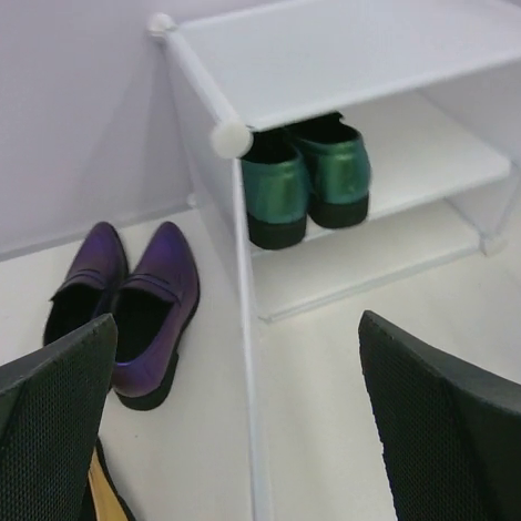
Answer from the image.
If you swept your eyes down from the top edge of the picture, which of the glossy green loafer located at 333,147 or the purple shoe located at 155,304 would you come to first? The glossy green loafer.
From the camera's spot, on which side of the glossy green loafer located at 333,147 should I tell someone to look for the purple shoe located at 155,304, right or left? Left.
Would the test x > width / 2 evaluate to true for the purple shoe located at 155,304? No.
